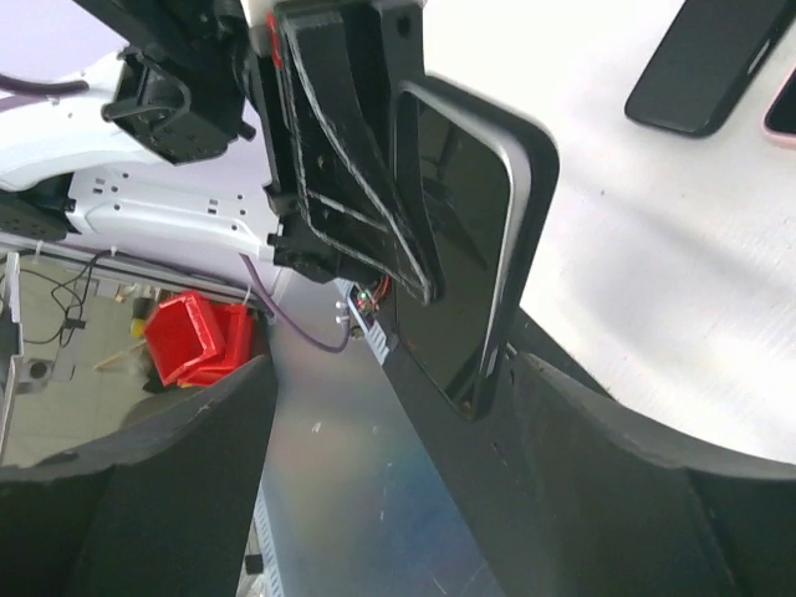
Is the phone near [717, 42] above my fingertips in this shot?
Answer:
Yes
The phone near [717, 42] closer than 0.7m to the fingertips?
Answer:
Yes
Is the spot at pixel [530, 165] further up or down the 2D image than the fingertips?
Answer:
Up
